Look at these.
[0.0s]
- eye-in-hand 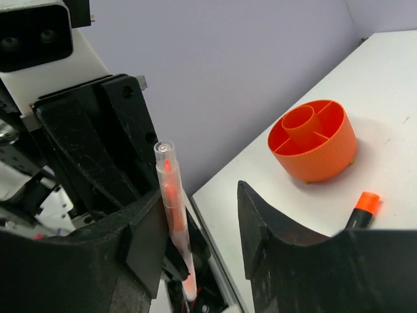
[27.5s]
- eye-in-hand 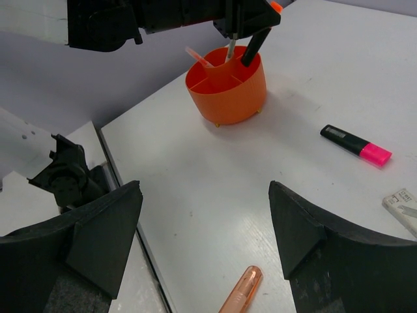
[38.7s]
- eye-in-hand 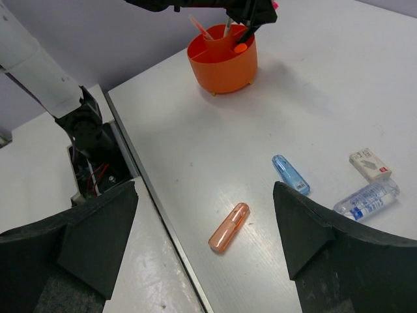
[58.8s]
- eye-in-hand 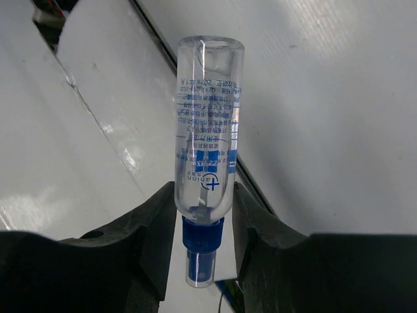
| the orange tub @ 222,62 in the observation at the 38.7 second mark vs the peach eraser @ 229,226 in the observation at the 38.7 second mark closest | peach eraser |
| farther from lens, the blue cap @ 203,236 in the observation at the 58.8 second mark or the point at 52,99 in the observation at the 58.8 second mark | point at 52,99 in the observation at the 58.8 second mark |
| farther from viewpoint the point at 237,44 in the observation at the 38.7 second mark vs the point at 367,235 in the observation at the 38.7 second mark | point at 237,44 in the observation at the 38.7 second mark |
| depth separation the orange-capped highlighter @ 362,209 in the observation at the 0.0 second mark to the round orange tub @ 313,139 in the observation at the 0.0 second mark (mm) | 71 |
